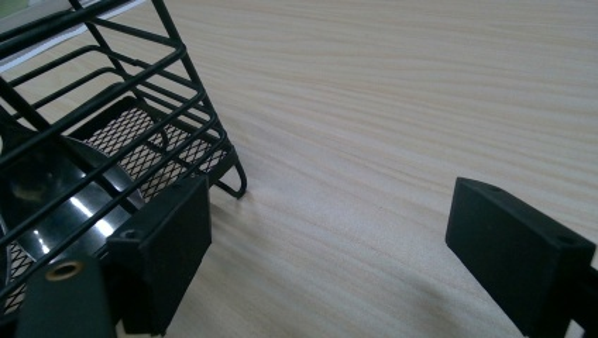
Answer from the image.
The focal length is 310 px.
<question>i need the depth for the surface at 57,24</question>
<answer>It's roughly 8.0 centimetres from the lens.</answer>
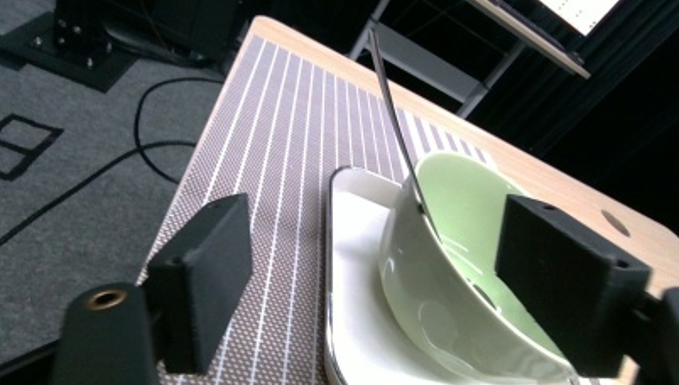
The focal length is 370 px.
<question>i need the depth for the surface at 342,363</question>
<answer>It's roughly 16.0 centimetres from the lens.</answer>
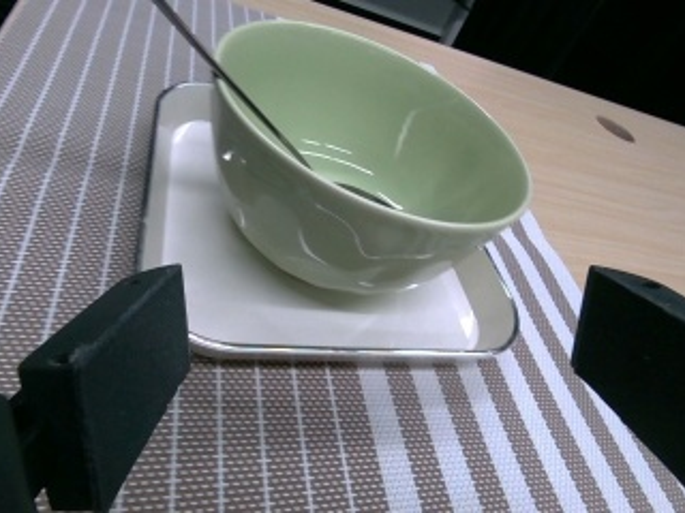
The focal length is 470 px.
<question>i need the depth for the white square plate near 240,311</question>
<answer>It's roughly 16.7 centimetres from the lens.</answer>
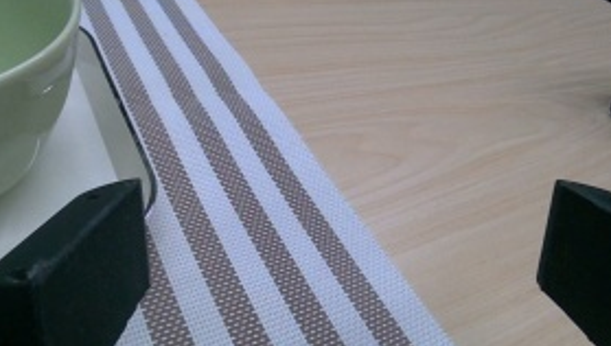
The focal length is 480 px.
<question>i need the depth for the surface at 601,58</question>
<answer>It's roughly 41.1 centimetres from the lens.</answer>
